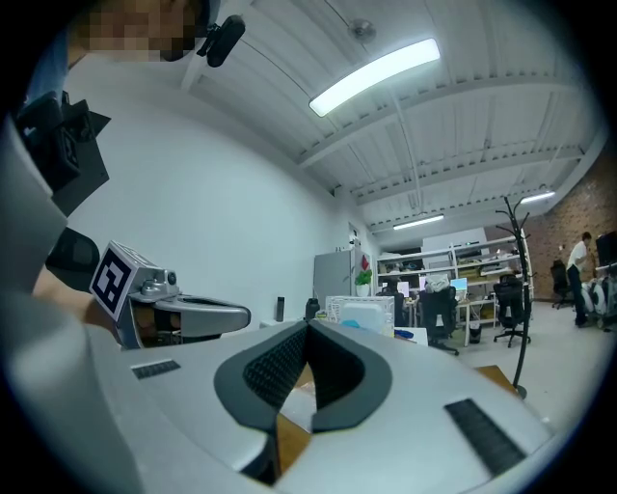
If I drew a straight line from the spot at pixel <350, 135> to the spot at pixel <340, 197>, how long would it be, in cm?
around 113.1 centimetres

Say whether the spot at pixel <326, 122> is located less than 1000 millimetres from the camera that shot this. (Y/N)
N

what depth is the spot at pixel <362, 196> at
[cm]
around 270.4 centimetres

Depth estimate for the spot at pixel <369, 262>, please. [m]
around 1.705 metres

